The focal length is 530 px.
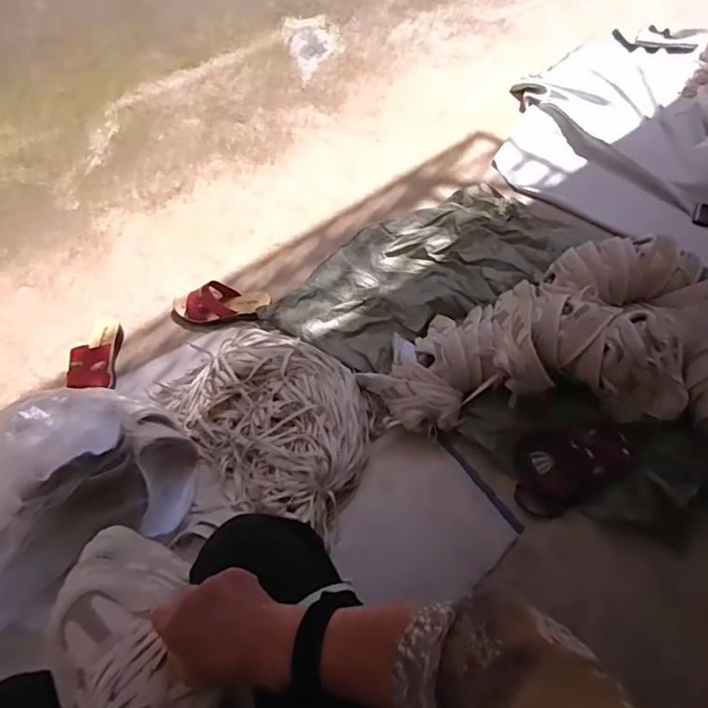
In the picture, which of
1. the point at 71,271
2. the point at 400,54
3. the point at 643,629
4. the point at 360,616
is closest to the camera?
the point at 360,616

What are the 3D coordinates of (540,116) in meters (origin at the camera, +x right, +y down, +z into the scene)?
(0.593, -0.753, 1.670)

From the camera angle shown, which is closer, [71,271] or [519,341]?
[519,341]

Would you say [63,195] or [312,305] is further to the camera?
[63,195]

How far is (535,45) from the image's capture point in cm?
200.0

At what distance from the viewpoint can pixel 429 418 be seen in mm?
1014

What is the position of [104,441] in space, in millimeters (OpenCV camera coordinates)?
(-391, 137, 859)

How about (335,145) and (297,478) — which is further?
(335,145)

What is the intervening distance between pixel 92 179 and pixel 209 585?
1.517 m

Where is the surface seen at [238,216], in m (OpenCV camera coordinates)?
(-0.316, -0.376, 1.483)

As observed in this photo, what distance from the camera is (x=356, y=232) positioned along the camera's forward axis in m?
1.451

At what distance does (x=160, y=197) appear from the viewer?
1.568 metres

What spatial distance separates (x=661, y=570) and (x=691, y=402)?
12.02 inches

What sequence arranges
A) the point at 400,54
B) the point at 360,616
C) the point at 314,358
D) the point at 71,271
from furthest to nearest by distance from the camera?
the point at 400,54 → the point at 71,271 → the point at 314,358 → the point at 360,616

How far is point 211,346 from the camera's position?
122.6 cm

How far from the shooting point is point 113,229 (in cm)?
147.8

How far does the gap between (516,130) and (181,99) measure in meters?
1.137

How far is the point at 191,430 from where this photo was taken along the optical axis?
107.0cm

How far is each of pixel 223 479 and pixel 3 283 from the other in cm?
83.6

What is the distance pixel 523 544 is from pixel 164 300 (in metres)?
0.969

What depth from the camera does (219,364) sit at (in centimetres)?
108.0

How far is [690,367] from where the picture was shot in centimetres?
97.8

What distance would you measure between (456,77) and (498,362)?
1.359 meters
